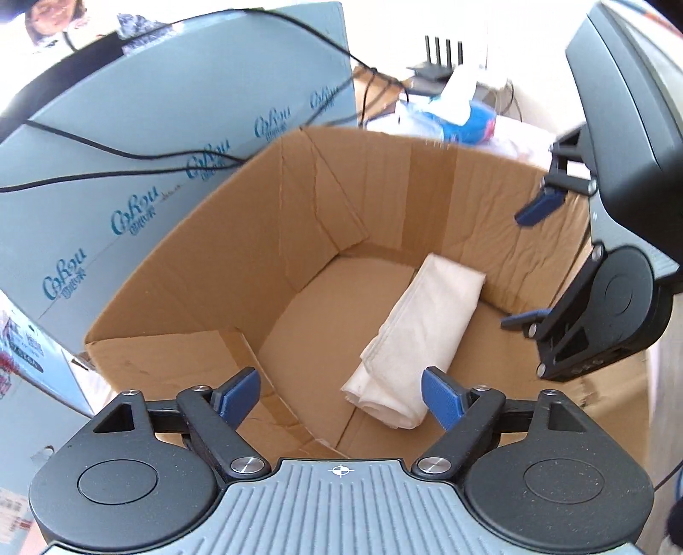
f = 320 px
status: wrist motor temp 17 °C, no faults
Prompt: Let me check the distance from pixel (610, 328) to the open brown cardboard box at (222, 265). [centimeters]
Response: 28.9 cm

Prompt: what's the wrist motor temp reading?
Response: 17 °C

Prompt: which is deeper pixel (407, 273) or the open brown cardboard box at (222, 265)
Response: pixel (407, 273)

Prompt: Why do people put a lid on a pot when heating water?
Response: It traps heat and steam, so the water boils faster.

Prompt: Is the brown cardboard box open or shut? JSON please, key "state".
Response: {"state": "open"}

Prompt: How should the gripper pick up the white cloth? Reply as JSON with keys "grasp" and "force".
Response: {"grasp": "pinch across the narrow width of the bundle", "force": "gentle"}

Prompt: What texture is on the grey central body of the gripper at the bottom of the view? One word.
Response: ribbed

